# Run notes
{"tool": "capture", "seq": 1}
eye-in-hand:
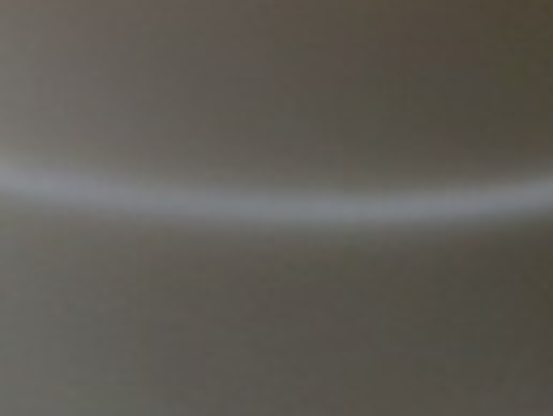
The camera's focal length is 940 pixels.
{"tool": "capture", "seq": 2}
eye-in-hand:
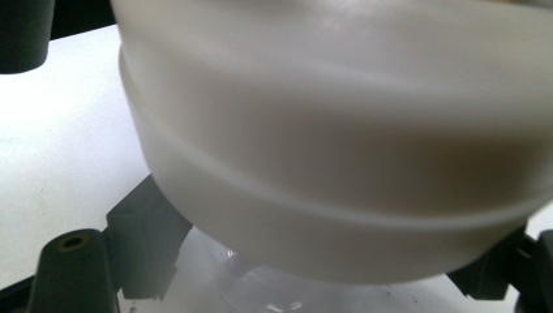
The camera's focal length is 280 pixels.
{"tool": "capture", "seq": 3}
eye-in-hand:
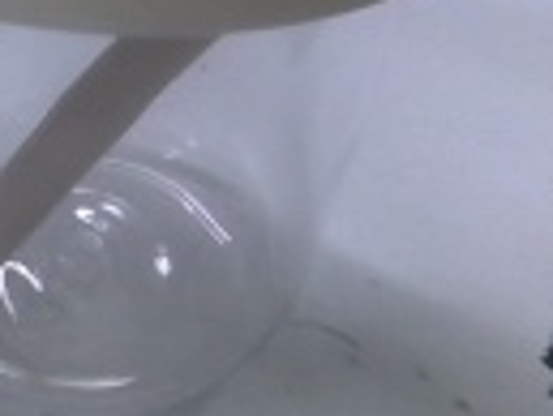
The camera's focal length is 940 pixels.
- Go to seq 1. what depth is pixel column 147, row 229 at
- 5.3 cm.
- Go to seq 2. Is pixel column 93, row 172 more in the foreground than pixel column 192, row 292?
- No.
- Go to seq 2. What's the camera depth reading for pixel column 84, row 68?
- 29.5 cm.
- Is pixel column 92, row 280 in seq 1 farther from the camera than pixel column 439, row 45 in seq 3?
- No.
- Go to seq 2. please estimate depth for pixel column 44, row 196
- 16.2 cm.
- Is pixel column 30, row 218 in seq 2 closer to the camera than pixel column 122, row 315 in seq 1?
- No.
